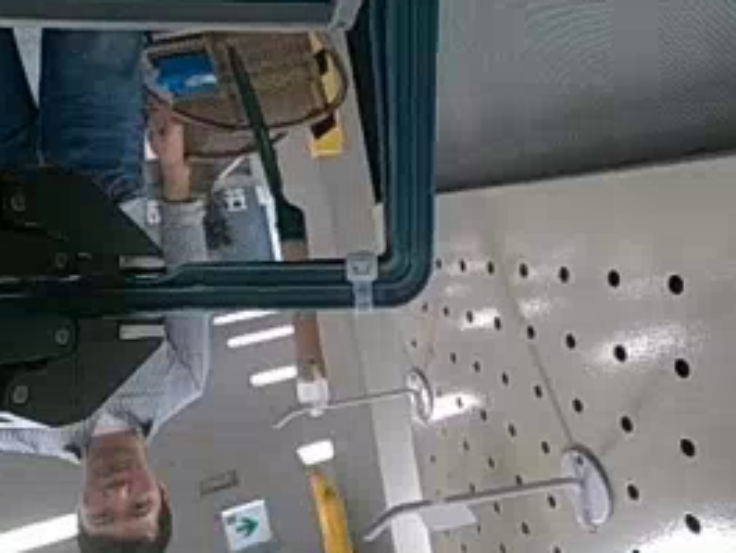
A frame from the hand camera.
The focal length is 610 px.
[request] What's the distance from my viewpoint to the spot at column 454, row 112?
[reply] Approx. 36.5 cm
[request] Need the farther of the spot at column 573, row 123 and the spot at column 134, row 348 from the camera.
[reply] The spot at column 573, row 123
[request] Tell me the distance from the viewpoint to the spot at column 218, row 457.
[reply] Approx. 339.1 cm
